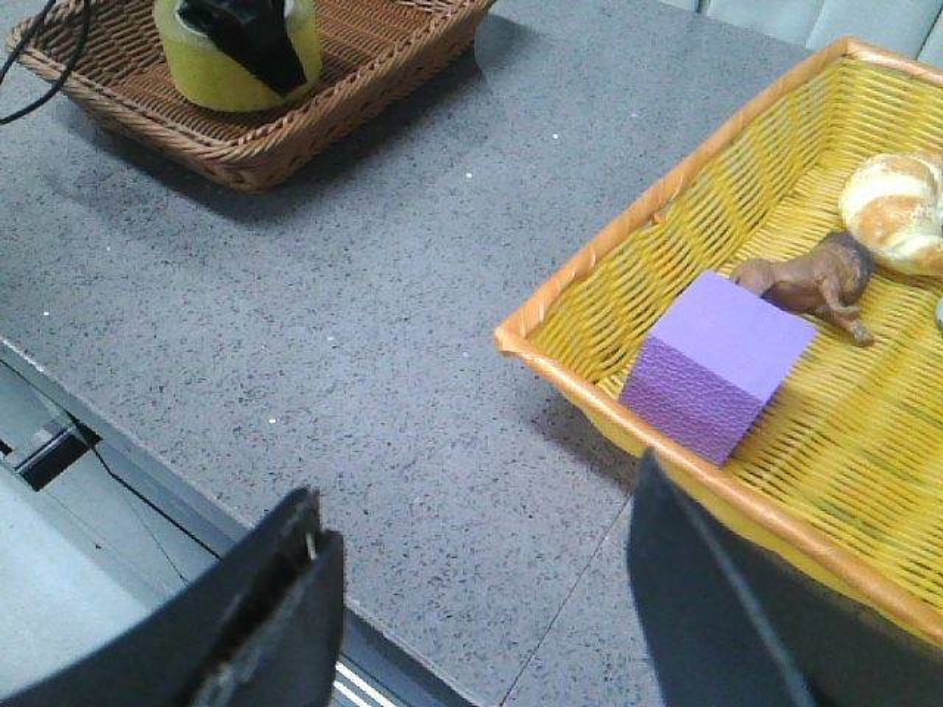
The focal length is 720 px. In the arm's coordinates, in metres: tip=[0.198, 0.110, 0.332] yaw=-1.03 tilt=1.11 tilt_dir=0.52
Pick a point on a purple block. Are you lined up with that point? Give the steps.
Purple block: pixel (722, 349)
Where the gripper would land if lowered straight down: below the picture
Offset right in the picture ~ 0.116 m
Offset up in the picture ~ 0.165 m
Picture right, in the arm's axes = (cos(yaw), sin(yaw)) = (cos(-1.03), sin(-1.03)) = (0.515, -0.857)
Picture up, in the arm's axes = (-sin(yaw), cos(yaw)) = (0.857, 0.515)
Move = offset right * picture right + offset up * picture up = 0.116 * (0.515, -0.857) + 0.165 * (0.857, 0.515) = (0.201, -0.014) m
New position = tip + move = (0.198, 0.110) + (0.201, -0.014) = (0.399, 0.096) m
Distance to move = sqrt(0.201**2 + (-0.014)**2) = 0.201 m
Lined up (within 0.02 m)? 0.201 >= 0.02, so no
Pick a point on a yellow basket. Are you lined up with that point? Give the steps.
Yellow basket: pixel (833, 482)
Where the gripper would land if lowered straight down: below the picture
Offset right in the picture ~ 0.181 m
Offset up in the picture ~ 0.136 m
Picture right, in the arm's axes = (cos(yaw), sin(yaw)) = (cos(-1.03), sin(-1.03)) = (0.515, -0.857)
Picture up, in the arm's axes = (-sin(yaw), cos(yaw)) = (0.857, 0.515)
Move = offset right * picture right + offset up * picture up = 0.181 * (0.515, -0.857) + 0.136 * (0.857, 0.515) = (0.210, -0.085) m
New position = tip + move = (0.198, 0.110) + (0.210, -0.085) = (0.408, 0.025) m
Distance to move = sqrt(0.210**2 + (-0.085)**2) = 0.227 m
Lined up (within 0.02 m)? 0.227 >= 0.02, so no
